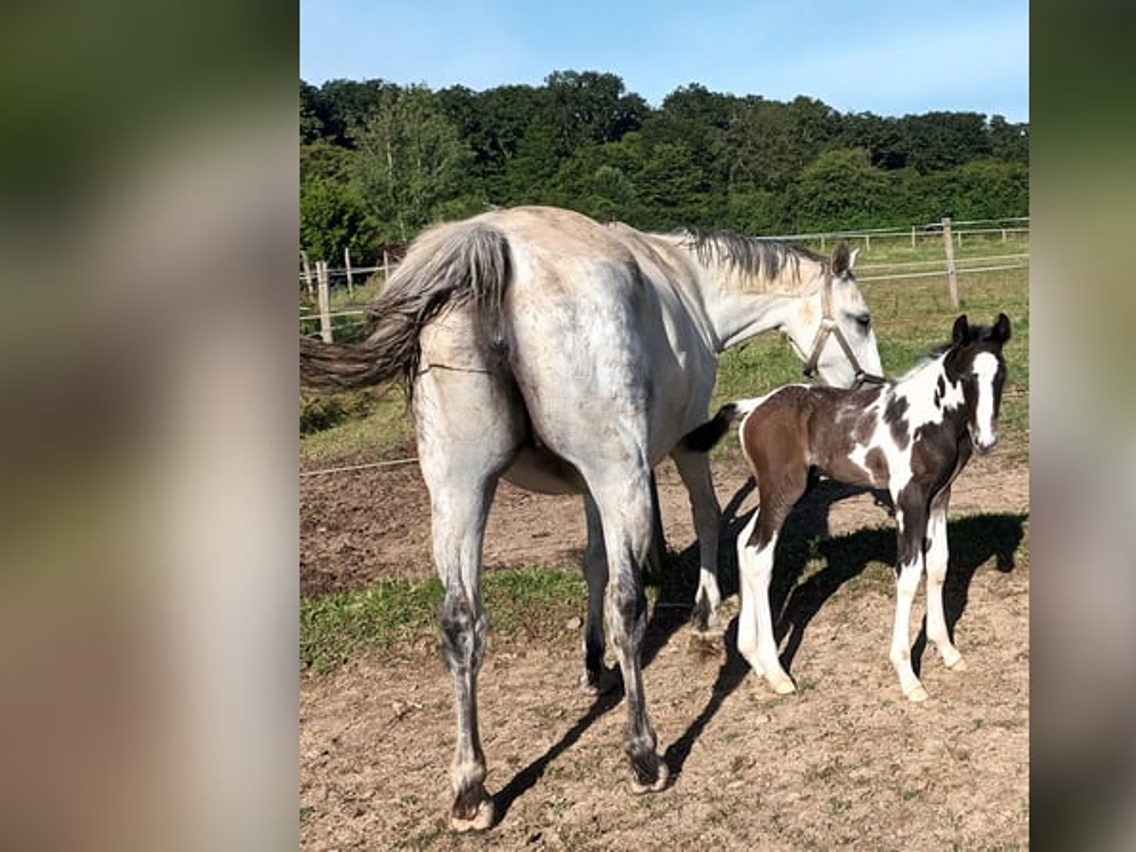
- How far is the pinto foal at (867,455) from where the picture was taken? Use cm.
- 313.6 centimetres
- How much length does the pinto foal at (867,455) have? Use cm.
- 127.6 centimetres
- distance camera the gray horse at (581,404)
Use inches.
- 97.9 inches
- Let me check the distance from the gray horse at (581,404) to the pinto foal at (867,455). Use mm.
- 1056 millimetres
